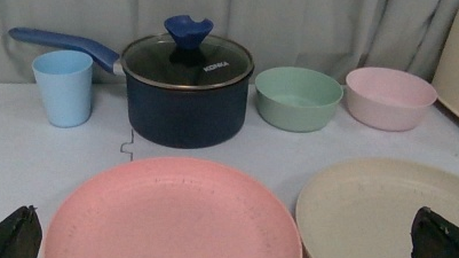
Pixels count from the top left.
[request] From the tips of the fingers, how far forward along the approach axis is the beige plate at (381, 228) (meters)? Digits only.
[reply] 0.257
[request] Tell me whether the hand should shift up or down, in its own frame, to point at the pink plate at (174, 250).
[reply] down
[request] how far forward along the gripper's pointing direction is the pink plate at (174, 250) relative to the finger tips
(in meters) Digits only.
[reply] 0.233
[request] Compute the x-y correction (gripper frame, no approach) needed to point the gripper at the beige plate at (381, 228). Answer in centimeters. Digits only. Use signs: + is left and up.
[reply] (-19.8, -25.5)
